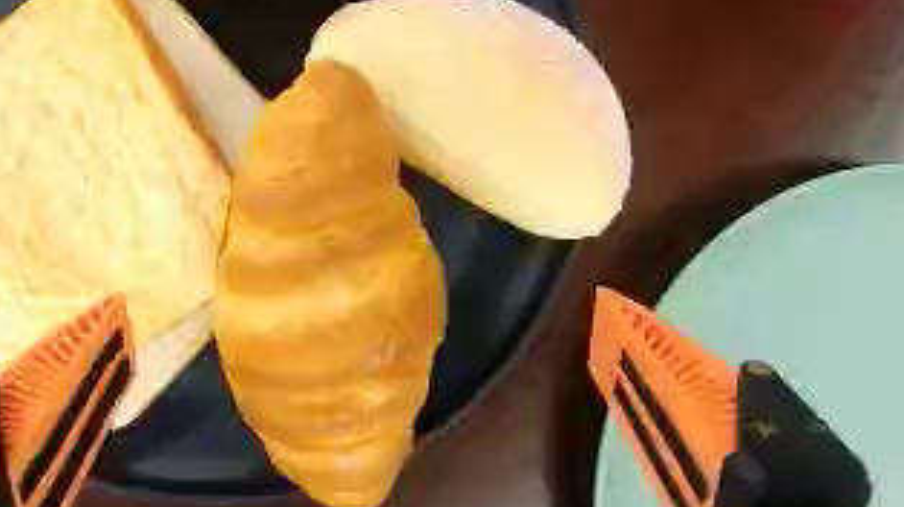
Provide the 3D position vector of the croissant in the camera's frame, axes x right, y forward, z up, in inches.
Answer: (-0.3, 7.1, -1.5)
